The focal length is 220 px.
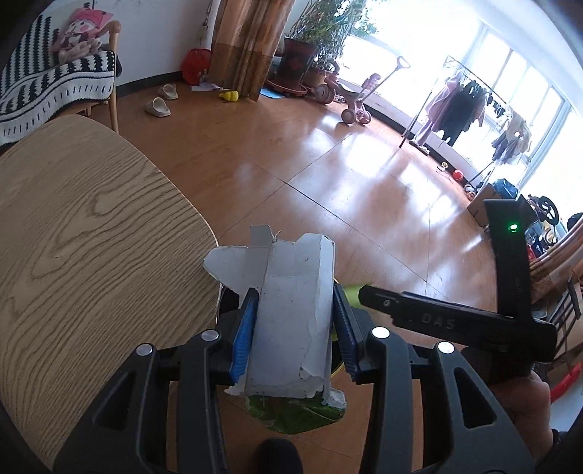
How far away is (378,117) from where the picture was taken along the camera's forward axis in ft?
8.277

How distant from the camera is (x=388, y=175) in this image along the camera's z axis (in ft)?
4.747

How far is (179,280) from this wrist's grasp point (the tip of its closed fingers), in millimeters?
80

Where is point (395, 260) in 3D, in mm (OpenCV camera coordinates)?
(448, 108, 902)

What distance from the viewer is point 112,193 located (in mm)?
160

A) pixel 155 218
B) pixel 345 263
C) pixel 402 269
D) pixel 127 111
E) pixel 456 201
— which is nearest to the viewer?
pixel 155 218

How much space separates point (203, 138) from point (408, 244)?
1.175m

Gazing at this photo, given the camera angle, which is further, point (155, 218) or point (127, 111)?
point (127, 111)

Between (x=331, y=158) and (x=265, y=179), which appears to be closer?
(x=265, y=179)

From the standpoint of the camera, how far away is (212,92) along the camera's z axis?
4.847 feet

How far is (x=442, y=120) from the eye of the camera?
1634 millimetres

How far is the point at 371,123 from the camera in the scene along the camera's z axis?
2258 mm

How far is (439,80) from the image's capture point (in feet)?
5.254

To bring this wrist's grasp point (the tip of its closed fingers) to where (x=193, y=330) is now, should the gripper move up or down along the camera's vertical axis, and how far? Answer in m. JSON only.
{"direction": "down", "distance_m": 0.025}

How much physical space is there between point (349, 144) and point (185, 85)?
150.4 centimetres

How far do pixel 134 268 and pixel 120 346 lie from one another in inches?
2.31

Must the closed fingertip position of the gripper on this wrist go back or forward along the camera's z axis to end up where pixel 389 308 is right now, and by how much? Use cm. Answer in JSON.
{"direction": "forward", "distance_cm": 2.0}

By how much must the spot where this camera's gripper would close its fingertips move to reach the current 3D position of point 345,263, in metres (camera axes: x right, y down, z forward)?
(0.196, 0.065, 0.669)

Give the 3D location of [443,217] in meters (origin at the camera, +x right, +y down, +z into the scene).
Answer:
(1.135, -0.143, 1.406)

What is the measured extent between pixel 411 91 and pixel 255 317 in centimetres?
308.4

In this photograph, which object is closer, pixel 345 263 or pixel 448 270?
pixel 345 263

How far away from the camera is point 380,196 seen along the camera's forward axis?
120.9cm

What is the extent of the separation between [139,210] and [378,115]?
10.113 feet

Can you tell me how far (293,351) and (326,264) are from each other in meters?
0.051

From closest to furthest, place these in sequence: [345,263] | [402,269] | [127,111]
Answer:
[345,263] < [402,269] < [127,111]

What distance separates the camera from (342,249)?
2.748 feet

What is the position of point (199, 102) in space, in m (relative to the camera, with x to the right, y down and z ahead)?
(-0.657, -0.946, 1.285)
